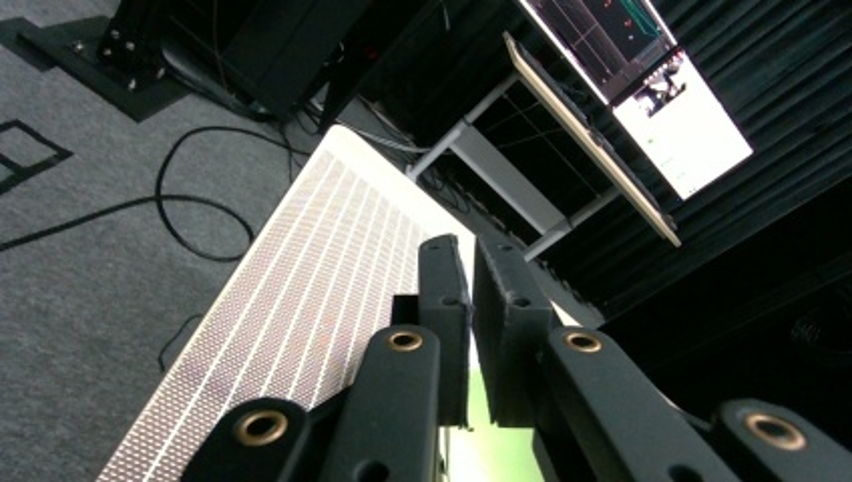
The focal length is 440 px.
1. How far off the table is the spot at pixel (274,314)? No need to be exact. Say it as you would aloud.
zero millimetres
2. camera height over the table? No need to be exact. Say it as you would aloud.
one hundred eighty-three millimetres
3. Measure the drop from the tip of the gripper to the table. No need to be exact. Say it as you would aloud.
one hundred thirty-six millimetres
